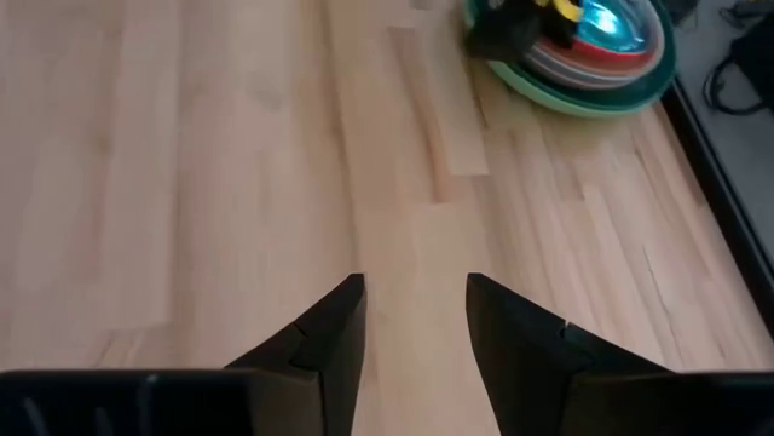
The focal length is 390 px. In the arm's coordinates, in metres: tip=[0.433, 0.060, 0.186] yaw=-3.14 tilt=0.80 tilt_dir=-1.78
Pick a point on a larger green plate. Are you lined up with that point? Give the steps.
Larger green plate: at (576, 102)
Spot straight below the gripper: (344, 351)
Gap right in the image ≈ 0.211 m
Gap up in the image ≈ 0.232 m
Image right, in the arm's axes = (cos(yaw), sin(yaw)) = (cos(-3.14), sin(-3.14)) = (-1.000, -0.002)
Image up, in the arm's axes = (-sin(yaw), cos(yaw)) = (0.002, -1.000)
Move = gap right * image right + gap up * image up = 0.211 * (-1.000, -0.002) + 0.232 * (0.002, -1.000) = (-0.211, -0.232) m
Target = tip + move = (0.433, 0.060) + (-0.211, -0.232) = (0.222, -0.172) m
Length of the move = sqrt((-0.211)^2 + (-0.232)^2) = 0.314 m
Lined up (within 0.02 m)? 0.314 >= 0.02, so no
